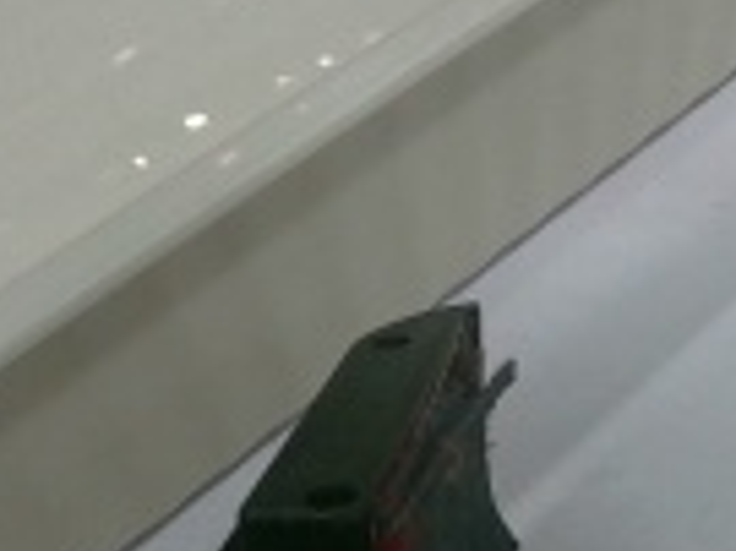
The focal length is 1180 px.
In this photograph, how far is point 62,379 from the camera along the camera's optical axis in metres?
0.098

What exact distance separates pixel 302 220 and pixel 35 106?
0.063m

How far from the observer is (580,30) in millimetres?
117

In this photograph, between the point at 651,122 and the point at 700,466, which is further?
the point at 651,122

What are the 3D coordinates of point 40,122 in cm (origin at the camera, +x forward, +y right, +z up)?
(15.5, -3.8, 1.8)

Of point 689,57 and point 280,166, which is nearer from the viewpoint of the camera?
point 280,166

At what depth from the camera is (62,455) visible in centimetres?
10.4

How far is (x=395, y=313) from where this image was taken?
0.125 metres

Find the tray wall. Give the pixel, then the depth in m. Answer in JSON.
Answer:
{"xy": [308, 226], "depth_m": 0.107}

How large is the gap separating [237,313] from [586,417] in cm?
3.8

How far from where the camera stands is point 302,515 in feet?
0.230

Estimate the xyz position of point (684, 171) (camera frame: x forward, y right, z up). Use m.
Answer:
(0.139, 0.038, 0.013)

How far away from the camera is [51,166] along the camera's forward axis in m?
0.150

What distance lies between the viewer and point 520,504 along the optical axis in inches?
4.57

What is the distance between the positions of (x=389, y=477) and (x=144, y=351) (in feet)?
0.116

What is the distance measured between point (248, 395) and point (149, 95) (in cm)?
5.3

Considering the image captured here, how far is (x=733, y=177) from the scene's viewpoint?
138 mm
